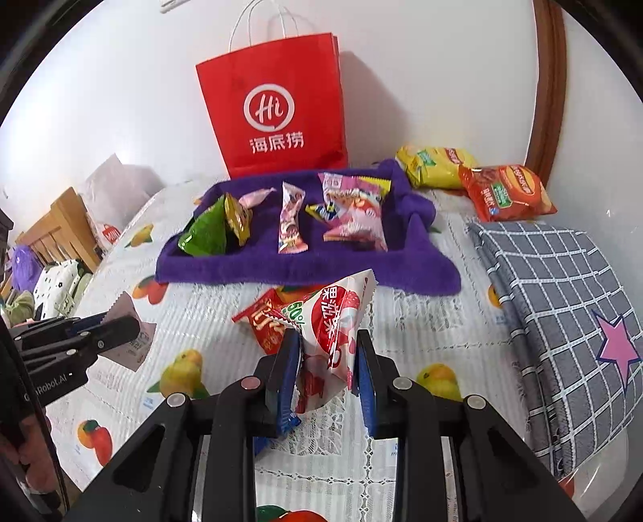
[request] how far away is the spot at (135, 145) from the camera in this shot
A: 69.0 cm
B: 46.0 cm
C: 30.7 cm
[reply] B
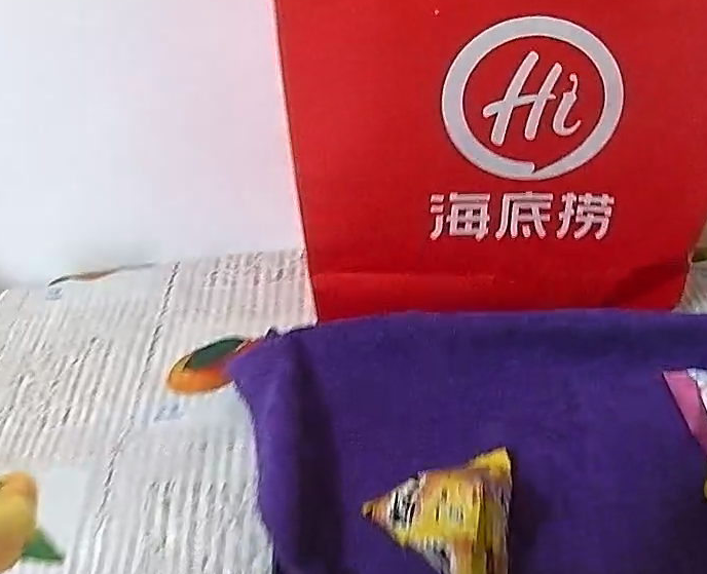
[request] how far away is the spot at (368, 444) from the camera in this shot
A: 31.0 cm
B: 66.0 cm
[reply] A
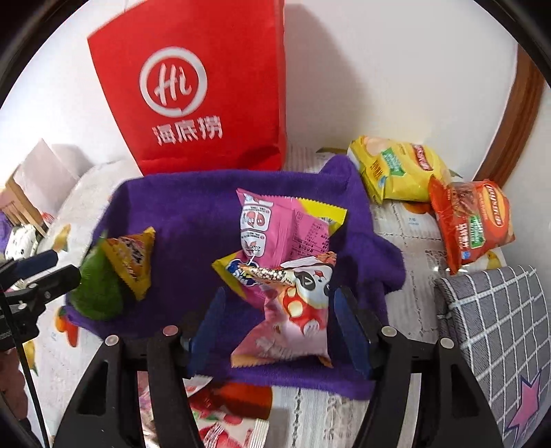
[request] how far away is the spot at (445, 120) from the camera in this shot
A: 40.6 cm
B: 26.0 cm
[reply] B
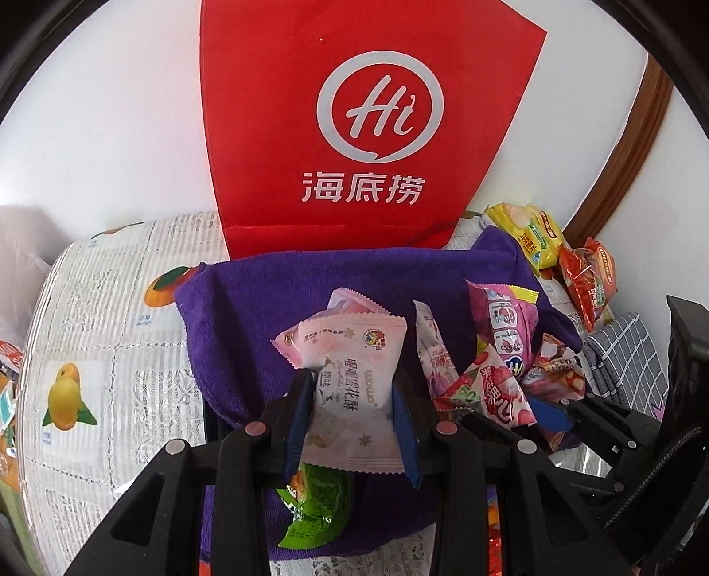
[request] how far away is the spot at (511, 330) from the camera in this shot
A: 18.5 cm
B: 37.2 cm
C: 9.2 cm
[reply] A
